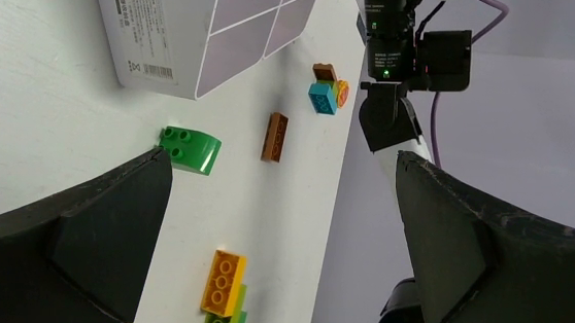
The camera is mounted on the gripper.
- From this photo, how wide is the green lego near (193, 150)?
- It's about 1.3 inches across.
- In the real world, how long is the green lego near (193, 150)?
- 2.0 inches.
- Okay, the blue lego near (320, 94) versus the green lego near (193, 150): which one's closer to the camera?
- Closer: the green lego
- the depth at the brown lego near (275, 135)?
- 21.1 inches or so.
